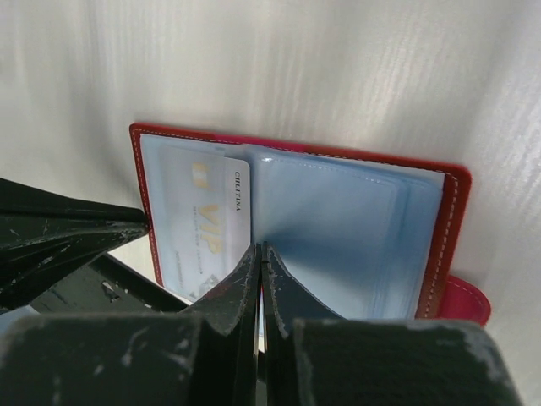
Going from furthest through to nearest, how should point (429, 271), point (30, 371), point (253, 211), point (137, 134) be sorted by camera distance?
point (137, 134) > point (253, 211) > point (429, 271) > point (30, 371)

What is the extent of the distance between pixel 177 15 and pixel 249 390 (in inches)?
5.58

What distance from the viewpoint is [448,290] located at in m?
0.12

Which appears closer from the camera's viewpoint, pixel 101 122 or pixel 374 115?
pixel 374 115

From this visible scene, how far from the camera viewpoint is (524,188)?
0.10 metres

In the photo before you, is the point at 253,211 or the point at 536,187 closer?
the point at 536,187

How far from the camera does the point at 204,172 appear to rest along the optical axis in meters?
0.16

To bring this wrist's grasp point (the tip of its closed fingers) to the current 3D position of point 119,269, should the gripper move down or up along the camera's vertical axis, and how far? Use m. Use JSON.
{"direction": "down", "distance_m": 0.027}

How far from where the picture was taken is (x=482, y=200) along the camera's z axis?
0.10 m

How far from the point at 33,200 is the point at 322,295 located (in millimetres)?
140

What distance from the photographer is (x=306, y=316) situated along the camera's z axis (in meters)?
0.07

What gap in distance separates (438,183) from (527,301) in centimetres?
4.9

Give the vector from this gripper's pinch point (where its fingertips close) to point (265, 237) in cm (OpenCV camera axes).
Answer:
(0.1, -0.6, 0.2)

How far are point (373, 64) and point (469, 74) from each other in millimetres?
28

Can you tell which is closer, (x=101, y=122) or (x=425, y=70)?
(x=425, y=70)

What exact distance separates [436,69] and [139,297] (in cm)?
22.8

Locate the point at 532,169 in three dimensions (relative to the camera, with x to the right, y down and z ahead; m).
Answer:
(0.076, -0.011, 0.095)

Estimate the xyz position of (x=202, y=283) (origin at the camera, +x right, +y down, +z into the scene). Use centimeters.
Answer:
(-3.8, 4.4, 18.6)

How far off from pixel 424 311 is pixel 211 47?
0.441ft

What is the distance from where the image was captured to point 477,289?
11.5cm

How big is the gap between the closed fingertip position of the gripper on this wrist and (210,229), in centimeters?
3.4

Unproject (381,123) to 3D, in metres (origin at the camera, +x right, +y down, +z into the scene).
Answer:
(0.038, -0.028, 0.112)

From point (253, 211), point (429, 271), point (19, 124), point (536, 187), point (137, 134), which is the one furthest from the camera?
point (19, 124)

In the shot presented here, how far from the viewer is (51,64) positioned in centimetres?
19.3

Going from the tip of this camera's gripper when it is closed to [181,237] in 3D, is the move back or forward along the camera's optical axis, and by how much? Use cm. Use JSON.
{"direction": "forward", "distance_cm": 3.3}

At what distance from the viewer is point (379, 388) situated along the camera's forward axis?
0.03 m

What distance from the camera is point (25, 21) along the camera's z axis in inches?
7.52
